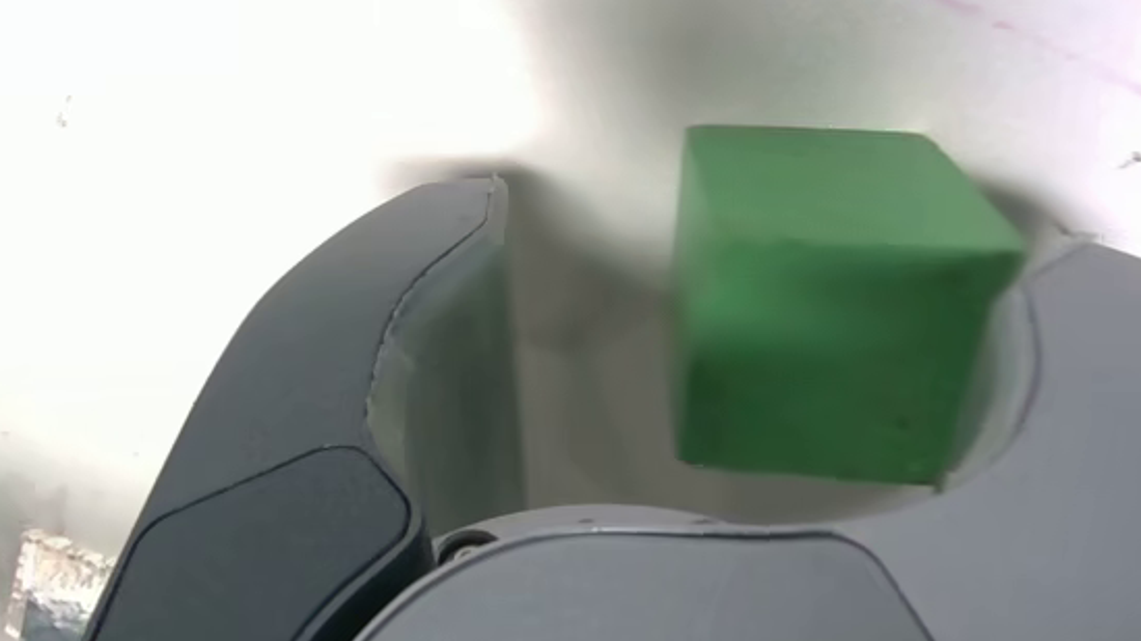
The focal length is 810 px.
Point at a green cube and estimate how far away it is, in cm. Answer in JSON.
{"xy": [849, 314], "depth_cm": 10.5}
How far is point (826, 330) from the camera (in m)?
0.107
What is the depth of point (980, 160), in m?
0.133
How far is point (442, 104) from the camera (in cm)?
14.4
